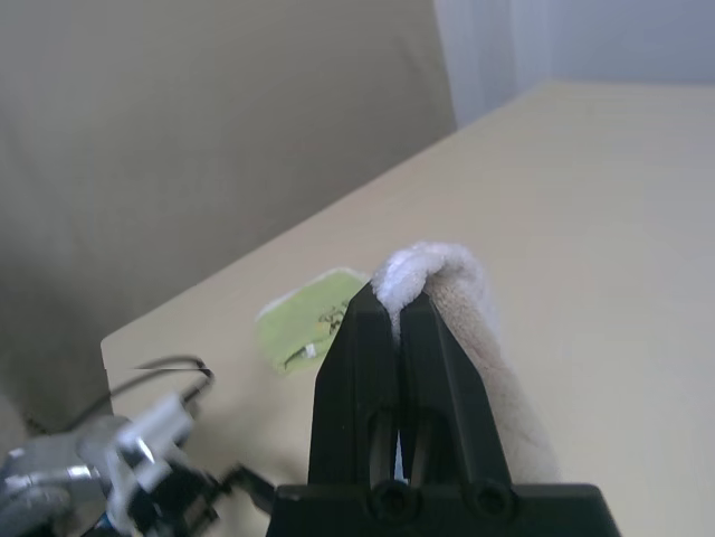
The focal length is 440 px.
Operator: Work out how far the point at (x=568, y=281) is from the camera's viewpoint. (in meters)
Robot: 0.505m
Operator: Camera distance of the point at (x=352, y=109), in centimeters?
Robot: 107.5cm
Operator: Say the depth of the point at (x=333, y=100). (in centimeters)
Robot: 104.5cm
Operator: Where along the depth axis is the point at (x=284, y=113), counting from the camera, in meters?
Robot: 1.003m
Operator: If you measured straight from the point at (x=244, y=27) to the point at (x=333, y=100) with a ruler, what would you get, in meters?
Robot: 0.250m
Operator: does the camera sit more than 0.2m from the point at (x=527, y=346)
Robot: yes
